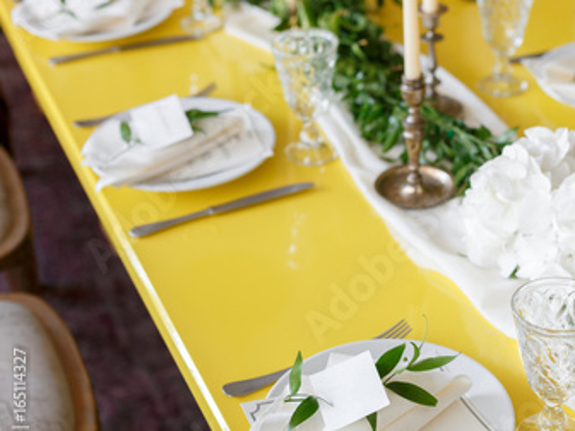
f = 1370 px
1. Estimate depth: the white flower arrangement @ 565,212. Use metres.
1.40
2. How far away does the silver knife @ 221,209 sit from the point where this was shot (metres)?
1.65
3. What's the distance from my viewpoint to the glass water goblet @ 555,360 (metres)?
1.25
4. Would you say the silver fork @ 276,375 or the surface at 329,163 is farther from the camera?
surface at 329,163
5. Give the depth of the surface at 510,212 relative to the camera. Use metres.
1.45
